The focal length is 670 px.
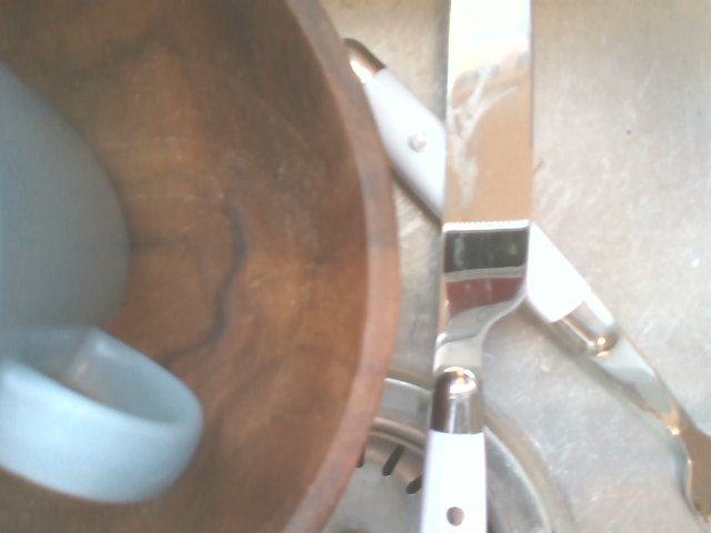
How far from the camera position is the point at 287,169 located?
0.159 meters

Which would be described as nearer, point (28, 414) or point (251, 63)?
point (28, 414)

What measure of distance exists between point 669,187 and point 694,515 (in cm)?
8.5

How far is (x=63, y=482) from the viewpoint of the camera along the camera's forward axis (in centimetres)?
9.2

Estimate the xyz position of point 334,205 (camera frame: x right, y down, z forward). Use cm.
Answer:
(-0.5, -1.2, 14.2)

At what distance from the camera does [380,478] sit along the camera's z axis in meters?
0.187

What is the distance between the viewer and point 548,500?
0.178 m

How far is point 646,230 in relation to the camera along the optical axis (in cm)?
17.7

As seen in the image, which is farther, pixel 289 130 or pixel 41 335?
pixel 289 130

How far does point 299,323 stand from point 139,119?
0.065m

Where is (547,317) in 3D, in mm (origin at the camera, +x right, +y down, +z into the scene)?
(47, 14, 168)

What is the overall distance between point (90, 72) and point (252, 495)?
10.8 cm

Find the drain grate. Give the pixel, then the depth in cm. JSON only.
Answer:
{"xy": [389, 455], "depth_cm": 18.6}

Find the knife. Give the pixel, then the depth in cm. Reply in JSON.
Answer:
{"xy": [486, 189], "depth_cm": 16.5}

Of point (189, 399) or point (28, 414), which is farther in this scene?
point (189, 399)

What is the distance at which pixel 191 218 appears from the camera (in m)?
0.170

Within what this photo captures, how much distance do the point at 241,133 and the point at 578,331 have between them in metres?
0.097

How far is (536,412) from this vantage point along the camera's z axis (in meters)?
0.177

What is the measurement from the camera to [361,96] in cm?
12.4

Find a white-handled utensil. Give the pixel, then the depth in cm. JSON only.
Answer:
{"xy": [402, 122], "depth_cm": 16.9}
